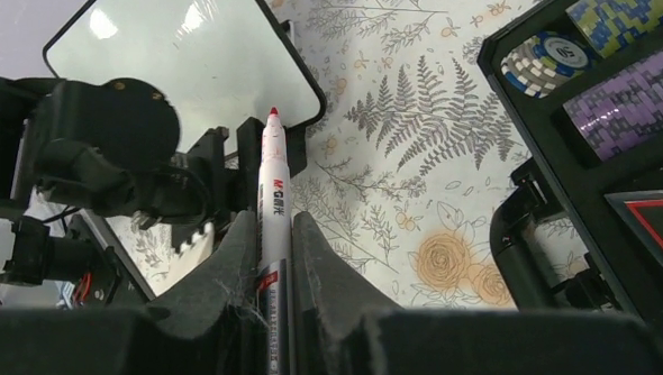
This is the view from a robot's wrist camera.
[request] Camera-wise, the point at [533, 120] or the whiteboard at [180, 31], which is closer? Tell me briefly.
[reply] The point at [533, 120], by the look of it.
[request] How far away does the point at [479, 2] sit from the point where this was shot? Roughly is fine. Tell me briefly.
[reply] Close to 40 centimetres.
[request] What is the Euclidean distance between the point at [505, 2] and the whiteboard at [180, 31]? Roughly is fine. Tell me briefly.
[reply] About 28 centimetres, straight-line.
[request] I need to know which is nearer the camera, the point at [542, 165] or the point at [411, 127]. Answer in a sentence.
[reply] That would be the point at [542, 165].
[request] distance from camera to the point at [80, 106]? Roughly is fine. Tell me briefly.
[reply] 24 centimetres or so.
[request] How far does the camera sit from the point at [505, 2]? Roughly is fine. Answer in a sentence.
[reply] The depth is 38 centimetres.
